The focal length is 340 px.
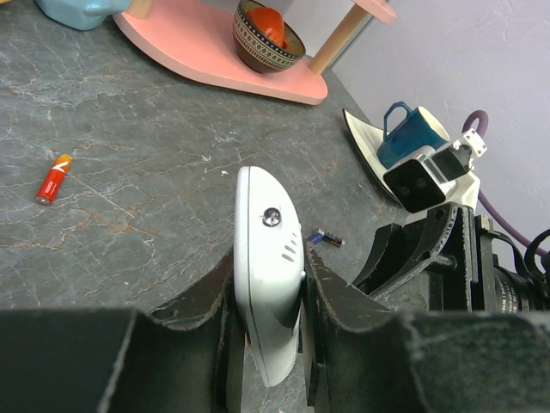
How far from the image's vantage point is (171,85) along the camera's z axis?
39.9 cm

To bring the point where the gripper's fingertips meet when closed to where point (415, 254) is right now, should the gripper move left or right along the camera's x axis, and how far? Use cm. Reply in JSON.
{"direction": "right", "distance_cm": 8.5}

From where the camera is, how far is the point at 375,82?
0.800 m

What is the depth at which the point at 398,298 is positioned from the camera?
0.187 meters

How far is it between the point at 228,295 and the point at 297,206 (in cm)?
32.5

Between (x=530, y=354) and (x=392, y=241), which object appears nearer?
(x=530, y=354)

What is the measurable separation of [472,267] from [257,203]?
15.8 cm

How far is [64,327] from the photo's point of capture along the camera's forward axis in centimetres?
3.3

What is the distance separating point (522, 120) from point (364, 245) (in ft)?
1.410

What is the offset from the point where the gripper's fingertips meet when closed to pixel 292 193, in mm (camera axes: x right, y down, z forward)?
(18, -37, 274)

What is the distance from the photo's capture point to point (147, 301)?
23.7cm

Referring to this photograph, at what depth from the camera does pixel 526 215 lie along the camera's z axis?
626 mm

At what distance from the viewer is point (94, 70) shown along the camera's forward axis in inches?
13.26

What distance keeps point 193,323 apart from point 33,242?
207 millimetres

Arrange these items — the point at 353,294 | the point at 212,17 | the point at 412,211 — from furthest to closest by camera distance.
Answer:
1. the point at 212,17
2. the point at 412,211
3. the point at 353,294

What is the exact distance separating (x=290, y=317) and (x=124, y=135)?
27.4 centimetres

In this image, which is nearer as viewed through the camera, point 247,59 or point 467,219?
point 467,219

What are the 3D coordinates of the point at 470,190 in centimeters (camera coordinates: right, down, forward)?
(13.6, -1.2, 23.9)

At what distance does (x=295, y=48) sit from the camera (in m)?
0.489

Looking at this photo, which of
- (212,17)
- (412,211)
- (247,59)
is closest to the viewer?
(412,211)

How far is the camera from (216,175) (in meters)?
0.357

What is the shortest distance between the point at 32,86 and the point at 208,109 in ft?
0.598

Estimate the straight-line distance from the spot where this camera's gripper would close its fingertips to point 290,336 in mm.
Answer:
43

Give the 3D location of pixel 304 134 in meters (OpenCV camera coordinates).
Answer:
(0.039, -0.115, 0.537)

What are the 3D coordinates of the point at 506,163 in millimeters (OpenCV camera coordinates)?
(434, -83, 641)

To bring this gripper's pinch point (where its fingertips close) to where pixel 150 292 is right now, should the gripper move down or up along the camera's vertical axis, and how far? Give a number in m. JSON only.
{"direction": "down", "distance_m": 0.042}

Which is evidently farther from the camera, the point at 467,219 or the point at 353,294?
the point at 467,219
